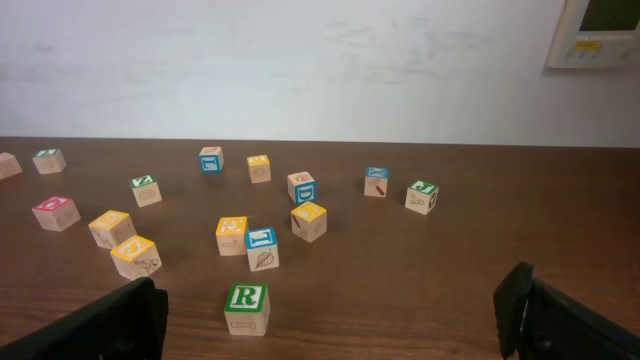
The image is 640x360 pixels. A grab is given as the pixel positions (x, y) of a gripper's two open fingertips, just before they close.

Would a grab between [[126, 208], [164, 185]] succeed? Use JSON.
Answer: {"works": true}

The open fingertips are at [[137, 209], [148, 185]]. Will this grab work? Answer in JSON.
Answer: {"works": true}

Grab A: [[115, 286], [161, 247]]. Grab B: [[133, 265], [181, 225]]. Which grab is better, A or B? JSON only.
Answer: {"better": "A", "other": "finger_hits_object"}

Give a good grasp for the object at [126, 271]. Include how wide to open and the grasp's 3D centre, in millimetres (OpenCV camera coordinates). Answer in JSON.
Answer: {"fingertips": [[107, 290], [165, 243]], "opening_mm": 73, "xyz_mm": [-185, 90, 335]}

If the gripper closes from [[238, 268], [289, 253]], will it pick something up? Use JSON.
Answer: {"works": true}

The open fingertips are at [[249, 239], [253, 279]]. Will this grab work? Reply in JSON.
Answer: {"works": false, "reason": "blocked"}

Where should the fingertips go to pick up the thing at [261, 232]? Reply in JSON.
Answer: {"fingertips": [[242, 272], [280, 241]]}

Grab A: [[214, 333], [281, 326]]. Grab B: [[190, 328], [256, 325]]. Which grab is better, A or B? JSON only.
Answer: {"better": "A", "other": "finger_hits_object"}

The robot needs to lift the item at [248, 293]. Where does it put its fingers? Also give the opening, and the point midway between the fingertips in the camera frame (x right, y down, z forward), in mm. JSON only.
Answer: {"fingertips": [[219, 315], [280, 316]], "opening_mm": 53, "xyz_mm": [-58, 119, 280]}

